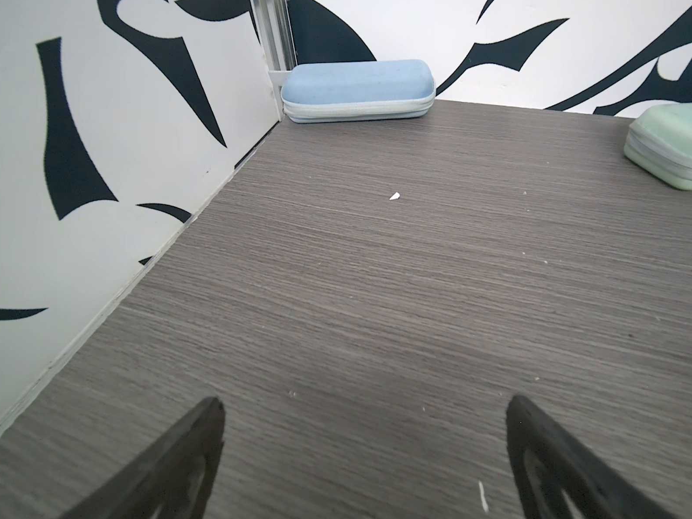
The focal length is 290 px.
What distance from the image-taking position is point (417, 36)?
385mm

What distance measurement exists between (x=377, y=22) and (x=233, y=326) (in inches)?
16.09

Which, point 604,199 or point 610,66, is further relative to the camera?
point 610,66

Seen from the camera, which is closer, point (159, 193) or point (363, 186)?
point (363, 186)

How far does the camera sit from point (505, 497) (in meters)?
0.127

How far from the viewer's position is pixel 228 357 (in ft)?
0.579

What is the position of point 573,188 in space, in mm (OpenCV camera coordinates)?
(203, -59, 256)

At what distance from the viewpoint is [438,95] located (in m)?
0.418

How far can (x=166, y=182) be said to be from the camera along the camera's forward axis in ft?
1.045

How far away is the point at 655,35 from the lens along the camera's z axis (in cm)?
32.5

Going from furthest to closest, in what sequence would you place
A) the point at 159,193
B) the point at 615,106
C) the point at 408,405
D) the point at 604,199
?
the point at 615,106 > the point at 159,193 > the point at 604,199 > the point at 408,405

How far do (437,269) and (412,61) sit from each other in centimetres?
28.7

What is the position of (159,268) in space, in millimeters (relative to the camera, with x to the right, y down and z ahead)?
(-141, 6, 225)

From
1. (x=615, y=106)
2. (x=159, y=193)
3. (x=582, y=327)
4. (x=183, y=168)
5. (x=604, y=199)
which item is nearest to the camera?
(x=582, y=327)

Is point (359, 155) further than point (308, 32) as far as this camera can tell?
No

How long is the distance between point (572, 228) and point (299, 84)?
312 millimetres

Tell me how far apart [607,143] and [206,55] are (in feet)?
1.479

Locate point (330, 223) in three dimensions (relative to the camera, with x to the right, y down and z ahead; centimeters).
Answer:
(-1.2, -2.8, 24.5)

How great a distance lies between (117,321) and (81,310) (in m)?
0.107

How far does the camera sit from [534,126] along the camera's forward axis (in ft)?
1.095

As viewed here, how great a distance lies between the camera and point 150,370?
175 millimetres

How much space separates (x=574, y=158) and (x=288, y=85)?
32.1cm

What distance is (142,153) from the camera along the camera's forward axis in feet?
0.950
